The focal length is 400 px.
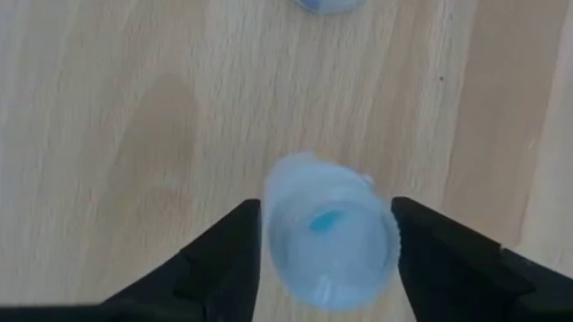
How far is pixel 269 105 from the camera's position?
5.86 inches

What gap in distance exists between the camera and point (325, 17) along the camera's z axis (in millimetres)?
146

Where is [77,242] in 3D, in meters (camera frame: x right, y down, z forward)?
(-0.079, 0.031, 0.151)

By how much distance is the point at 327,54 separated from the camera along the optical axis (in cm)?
14.8

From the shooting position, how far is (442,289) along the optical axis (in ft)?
0.261

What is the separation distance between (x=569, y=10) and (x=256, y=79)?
17.1 centimetres

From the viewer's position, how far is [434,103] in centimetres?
15.3

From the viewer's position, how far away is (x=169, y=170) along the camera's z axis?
0.149 metres

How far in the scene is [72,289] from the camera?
153mm

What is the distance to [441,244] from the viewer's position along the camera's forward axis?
7.9cm

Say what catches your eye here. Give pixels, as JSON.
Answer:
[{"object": "clear bottle", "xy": [328, 244]}]

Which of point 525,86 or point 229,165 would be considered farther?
point 525,86

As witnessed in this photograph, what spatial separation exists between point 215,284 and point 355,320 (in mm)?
116

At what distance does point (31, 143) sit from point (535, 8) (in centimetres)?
23.7

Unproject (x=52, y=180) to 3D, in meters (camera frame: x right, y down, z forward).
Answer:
(-0.086, 0.007, 0.147)

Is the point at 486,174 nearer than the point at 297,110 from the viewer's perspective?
No

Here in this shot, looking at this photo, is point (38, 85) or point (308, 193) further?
point (38, 85)

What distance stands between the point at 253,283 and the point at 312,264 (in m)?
0.015
